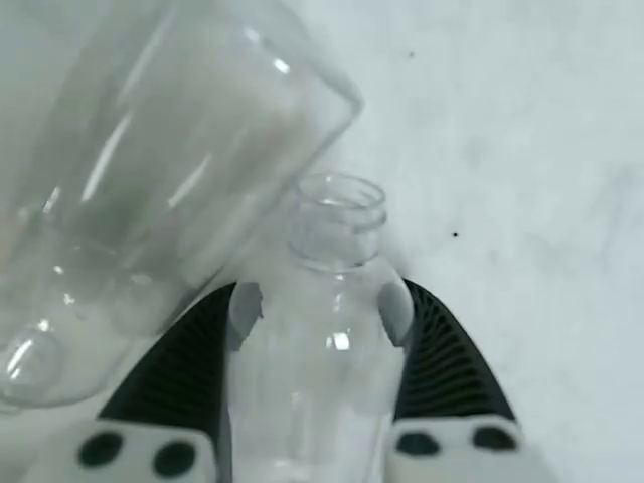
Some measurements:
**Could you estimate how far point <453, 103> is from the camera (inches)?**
The camera is 4.2 in from point <453, 103>.

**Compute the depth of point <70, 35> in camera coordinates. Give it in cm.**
The depth is 10.4 cm.

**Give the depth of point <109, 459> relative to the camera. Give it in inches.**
About 2.8 in.

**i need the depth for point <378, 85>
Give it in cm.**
Estimated at 10.6 cm.

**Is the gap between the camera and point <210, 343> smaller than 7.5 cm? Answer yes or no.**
no

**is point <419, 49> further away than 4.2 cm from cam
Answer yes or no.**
yes

